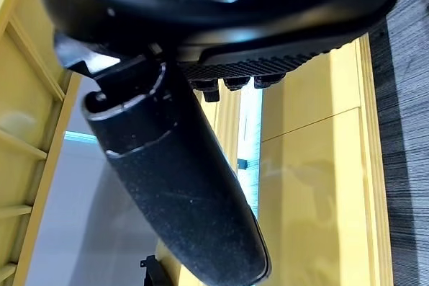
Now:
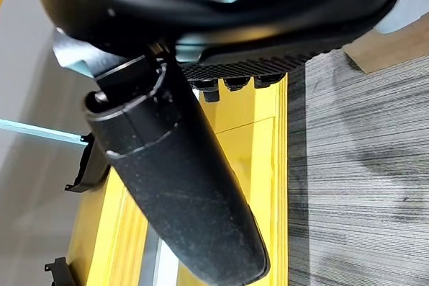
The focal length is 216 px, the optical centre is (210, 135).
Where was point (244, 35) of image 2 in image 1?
on the gripper
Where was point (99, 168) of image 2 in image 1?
hidden
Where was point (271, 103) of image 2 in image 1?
[352, 92]
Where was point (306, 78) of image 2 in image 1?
[393, 59]
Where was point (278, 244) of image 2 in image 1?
[380, 257]
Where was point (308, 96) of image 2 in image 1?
[399, 79]
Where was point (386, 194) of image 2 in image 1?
out of view
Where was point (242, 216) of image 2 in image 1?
on the gripper
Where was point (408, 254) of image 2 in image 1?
out of view
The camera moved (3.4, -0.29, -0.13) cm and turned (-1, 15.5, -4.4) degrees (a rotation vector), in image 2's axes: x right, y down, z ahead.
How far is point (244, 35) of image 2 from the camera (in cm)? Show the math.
In image 1: it moves with the camera, so can't triangulate
Estimated depth ≈ 5.7 cm
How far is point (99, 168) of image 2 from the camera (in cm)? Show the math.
In image 1: hidden, so can't triangulate
Estimated depth ≈ 45.1 cm
